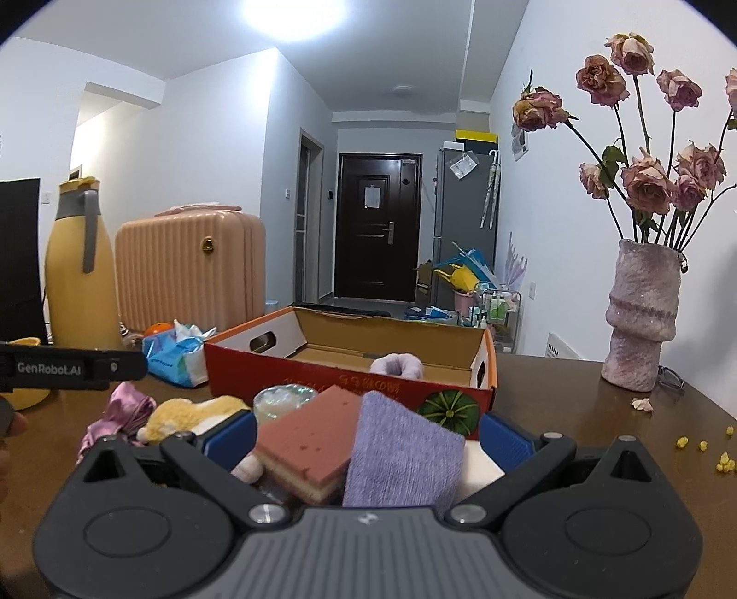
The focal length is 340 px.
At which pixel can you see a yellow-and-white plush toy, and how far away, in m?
(193,413), 0.256 m

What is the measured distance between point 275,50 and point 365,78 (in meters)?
1.131

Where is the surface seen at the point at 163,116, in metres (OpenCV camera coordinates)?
(-2.086, -2.188, 2.493)

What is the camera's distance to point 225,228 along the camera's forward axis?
0.501m

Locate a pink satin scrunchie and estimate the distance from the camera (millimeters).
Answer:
[124,406], 256 millimeters

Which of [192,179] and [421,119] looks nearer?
[192,179]

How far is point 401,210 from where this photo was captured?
4469 mm

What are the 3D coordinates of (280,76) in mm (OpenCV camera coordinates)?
(-813, -2346, 2417)

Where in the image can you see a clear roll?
(283, 400)

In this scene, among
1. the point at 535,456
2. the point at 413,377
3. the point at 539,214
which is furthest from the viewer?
the point at 539,214

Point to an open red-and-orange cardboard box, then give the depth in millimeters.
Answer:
(322, 375), 333 millimeters

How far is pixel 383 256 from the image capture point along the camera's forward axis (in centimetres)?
469.3

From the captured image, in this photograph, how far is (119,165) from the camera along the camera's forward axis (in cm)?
270.0

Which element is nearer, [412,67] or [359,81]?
[412,67]

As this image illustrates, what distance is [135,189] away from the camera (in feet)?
8.970

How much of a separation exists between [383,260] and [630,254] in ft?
14.400

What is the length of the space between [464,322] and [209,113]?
2916mm

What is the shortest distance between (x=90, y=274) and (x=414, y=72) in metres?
3.573

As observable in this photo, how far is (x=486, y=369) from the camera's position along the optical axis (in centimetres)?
37.2

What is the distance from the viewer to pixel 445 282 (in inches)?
115.15

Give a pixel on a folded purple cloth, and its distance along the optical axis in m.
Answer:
[400, 456], 0.209 m

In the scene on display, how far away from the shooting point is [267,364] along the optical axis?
350mm

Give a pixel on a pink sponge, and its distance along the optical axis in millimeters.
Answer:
[308,446], 221 millimeters
